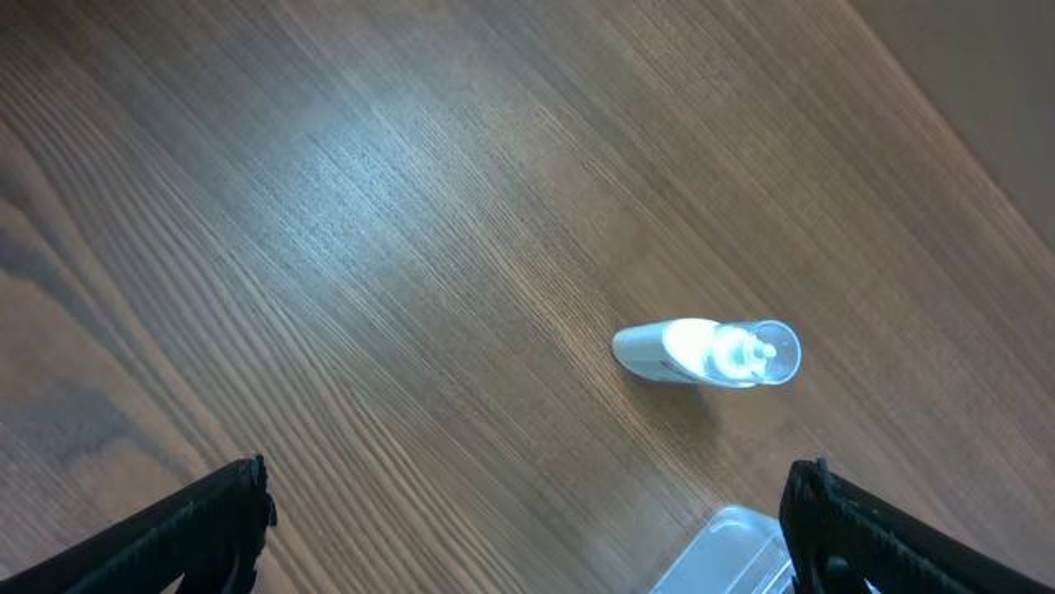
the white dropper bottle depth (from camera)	11.1 in
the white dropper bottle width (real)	1.3 in
